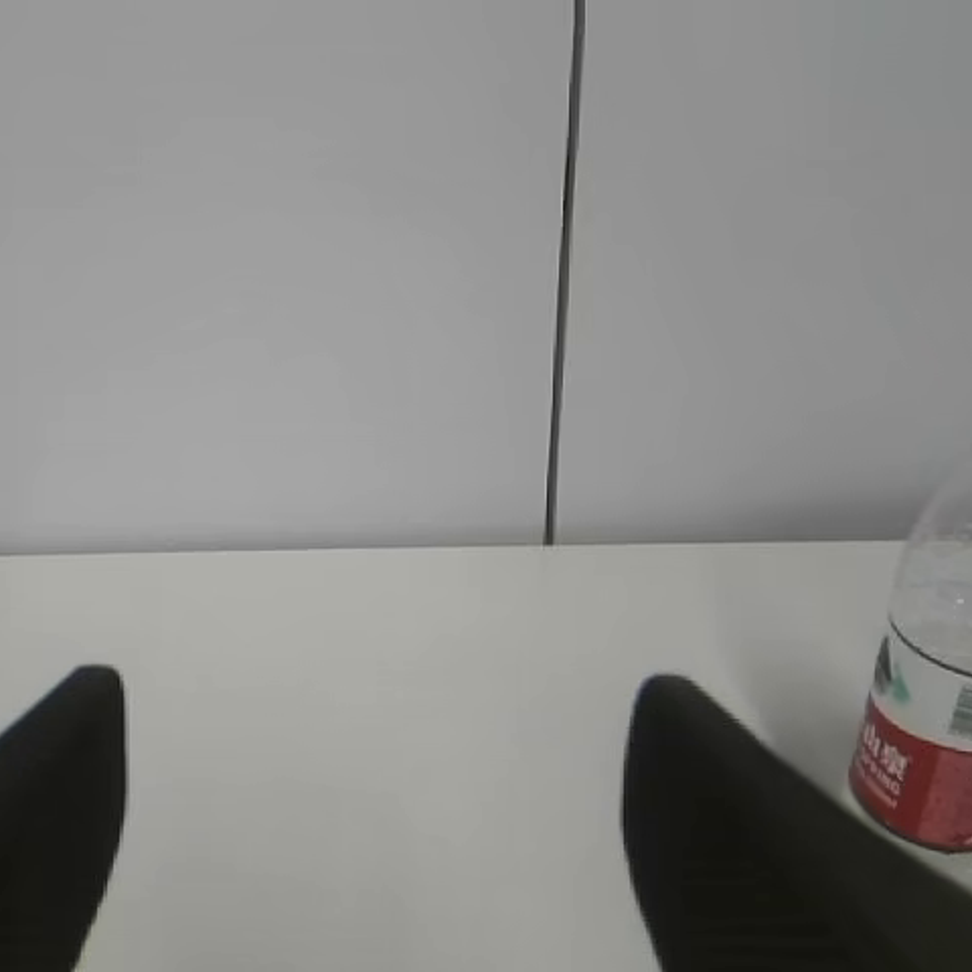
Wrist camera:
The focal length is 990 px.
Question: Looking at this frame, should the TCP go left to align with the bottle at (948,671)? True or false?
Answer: False.

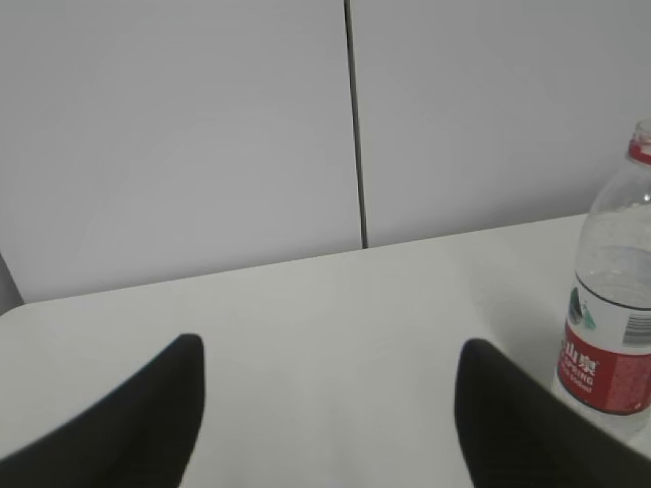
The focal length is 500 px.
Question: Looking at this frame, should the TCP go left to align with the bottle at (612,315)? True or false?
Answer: False.

